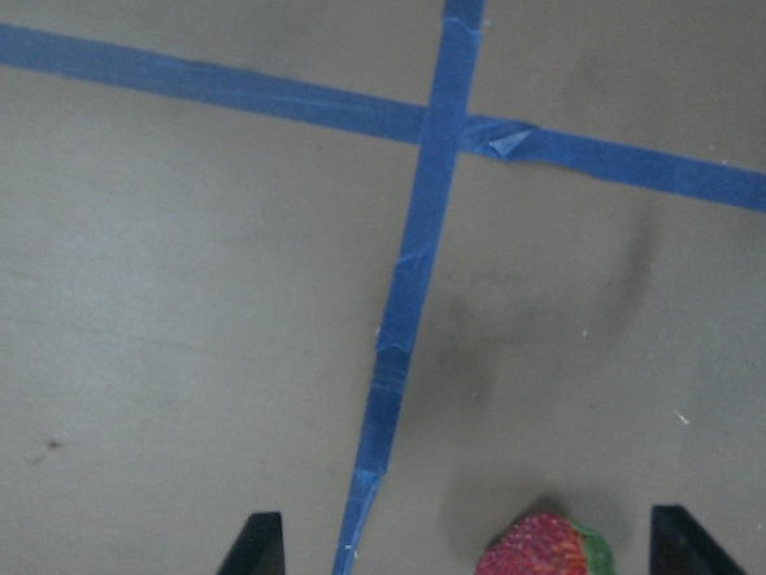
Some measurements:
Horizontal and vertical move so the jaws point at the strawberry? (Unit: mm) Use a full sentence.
Getting the TCP in line with the strawberry takes 24 mm to the right and 13 mm down.
